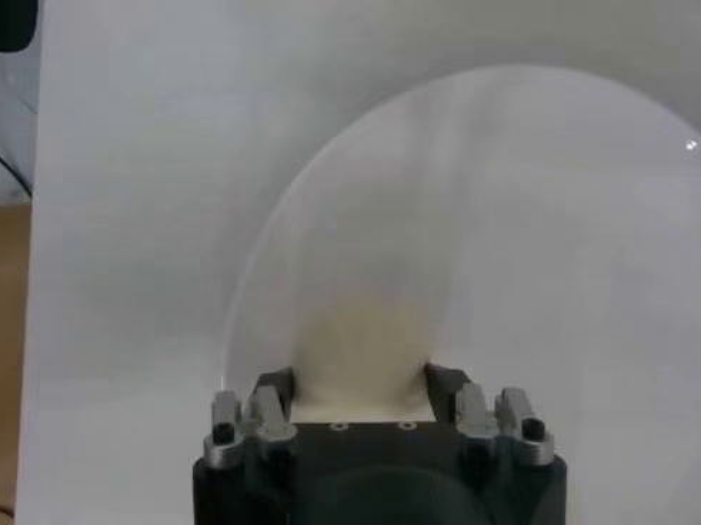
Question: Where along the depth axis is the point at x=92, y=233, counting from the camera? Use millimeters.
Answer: Around 228 mm.

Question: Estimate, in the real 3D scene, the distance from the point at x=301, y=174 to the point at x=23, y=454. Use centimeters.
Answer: Around 19.4 cm.

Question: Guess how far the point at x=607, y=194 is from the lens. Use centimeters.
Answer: Around 26.0 cm.

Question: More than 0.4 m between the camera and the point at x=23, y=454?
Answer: No.

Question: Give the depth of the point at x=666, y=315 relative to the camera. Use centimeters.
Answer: Around 27.0 cm.

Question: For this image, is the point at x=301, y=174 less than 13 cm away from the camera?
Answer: No.

